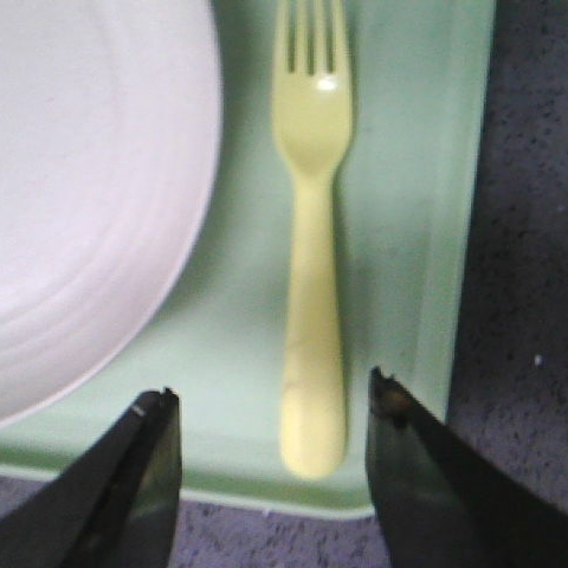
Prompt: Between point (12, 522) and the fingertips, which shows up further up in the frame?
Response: The fingertips.

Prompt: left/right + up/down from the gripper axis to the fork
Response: 1.4 cm to the right / 7.0 cm up.

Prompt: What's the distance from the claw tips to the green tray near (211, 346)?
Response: Approximately 9.6 cm.

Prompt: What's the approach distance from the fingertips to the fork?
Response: Approximately 11.2 cm.

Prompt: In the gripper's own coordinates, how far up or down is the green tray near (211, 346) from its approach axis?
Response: 2.9 cm down.

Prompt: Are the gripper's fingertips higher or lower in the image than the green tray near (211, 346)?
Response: Lower.

